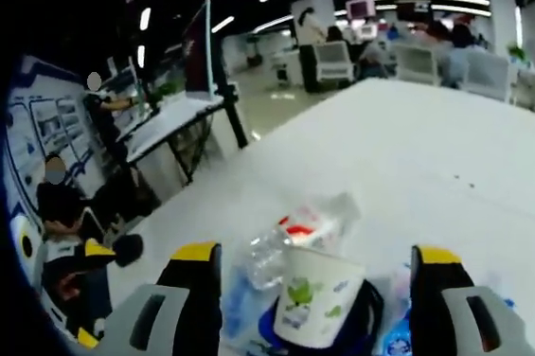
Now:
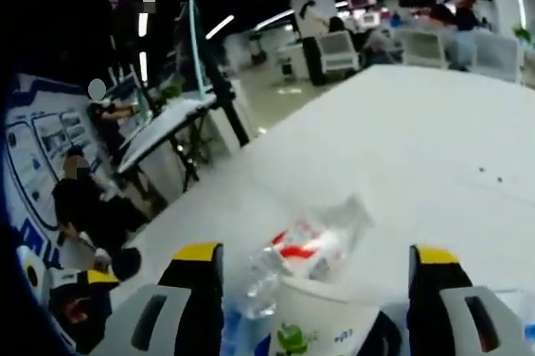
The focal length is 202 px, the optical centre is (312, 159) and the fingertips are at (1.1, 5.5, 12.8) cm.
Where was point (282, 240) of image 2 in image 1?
[286, 222]
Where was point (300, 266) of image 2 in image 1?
[302, 241]
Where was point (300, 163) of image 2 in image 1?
[298, 164]
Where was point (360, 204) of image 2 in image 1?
[351, 200]
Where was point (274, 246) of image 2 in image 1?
[279, 226]
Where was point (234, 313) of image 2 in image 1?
[242, 280]
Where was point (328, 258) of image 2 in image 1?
[324, 238]
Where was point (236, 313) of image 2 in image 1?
[244, 279]
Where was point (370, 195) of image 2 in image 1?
[360, 193]
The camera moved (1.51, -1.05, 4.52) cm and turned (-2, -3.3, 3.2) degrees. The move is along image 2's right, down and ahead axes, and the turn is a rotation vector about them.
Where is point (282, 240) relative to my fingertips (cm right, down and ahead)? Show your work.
Match in image 1: (286, 222)
Lens distortion: too large to triangulate
Depth by eye ≈ 16.9 cm
Right of the camera ≈ -2.7 cm
Down from the camera ≈ 7.3 cm
From the fingertips = (right, down, depth) - fingertips = (-2.7, 7.3, 16.9) - (1.1, 5.5, 12.8) = (-3.8, 1.8, 4.1) cm
Between the fingers? no
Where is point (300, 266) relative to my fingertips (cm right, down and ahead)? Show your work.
Match in image 1: (302, 241)
Lens distortion: too large to triangulate
Depth by eye ≈ 14.9 cm
Right of the camera ≈ -1.0 cm
Down from the camera ≈ 8.8 cm
From the fingertips = (right, down, depth) - fingertips = (-1.0, 8.8, 14.9) - (1.1, 5.5, 12.8) = (-2.1, 3.3, 2.1) cm
Between the fingers? no
